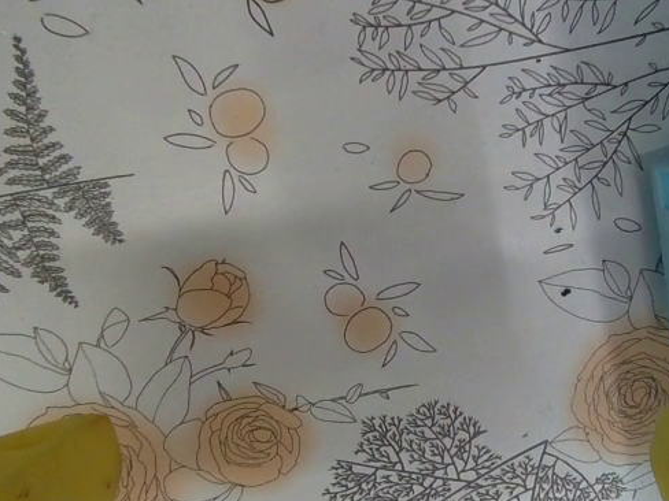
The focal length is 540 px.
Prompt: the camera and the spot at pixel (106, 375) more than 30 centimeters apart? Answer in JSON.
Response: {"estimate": false}

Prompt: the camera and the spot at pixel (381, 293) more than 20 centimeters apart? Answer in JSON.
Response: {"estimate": false}

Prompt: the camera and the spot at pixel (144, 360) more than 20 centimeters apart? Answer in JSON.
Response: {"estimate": false}

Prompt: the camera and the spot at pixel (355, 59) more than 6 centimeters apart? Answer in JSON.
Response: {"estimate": true}

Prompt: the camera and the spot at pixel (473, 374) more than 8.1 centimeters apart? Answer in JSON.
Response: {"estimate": true}

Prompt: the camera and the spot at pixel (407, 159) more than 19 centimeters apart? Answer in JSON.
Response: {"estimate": false}

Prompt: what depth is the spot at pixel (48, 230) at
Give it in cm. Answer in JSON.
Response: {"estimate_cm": 13.0}

